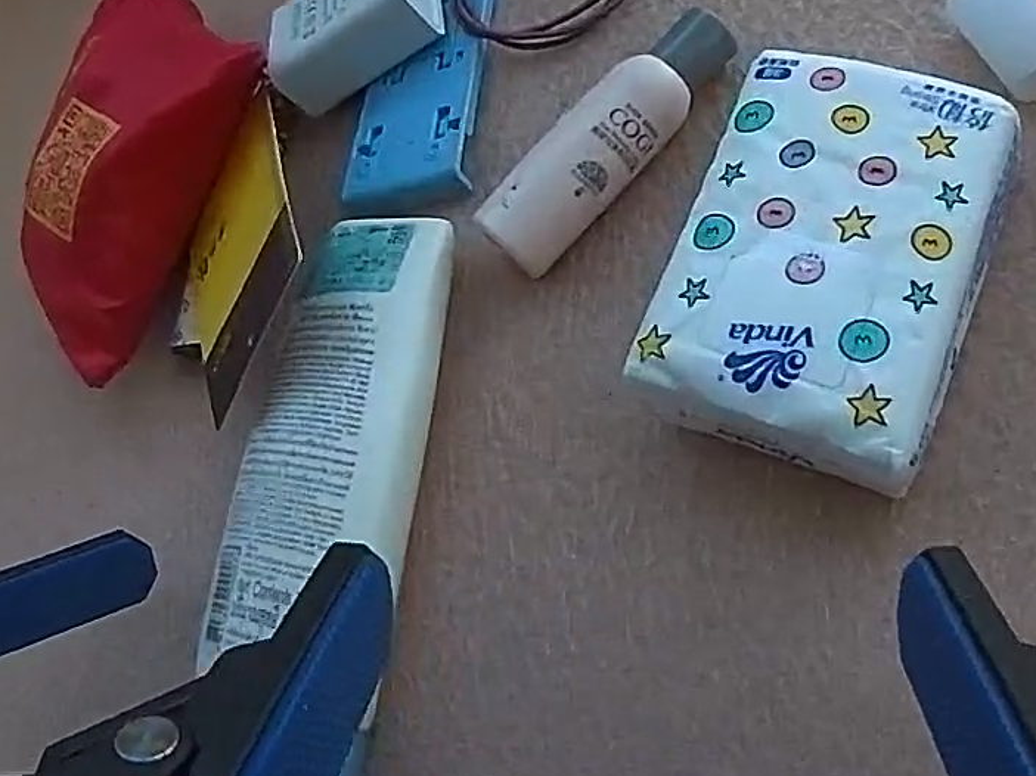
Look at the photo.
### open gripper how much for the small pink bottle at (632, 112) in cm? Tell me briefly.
I'd say 2.0 cm.

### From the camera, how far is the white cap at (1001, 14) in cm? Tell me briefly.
17.8 cm.

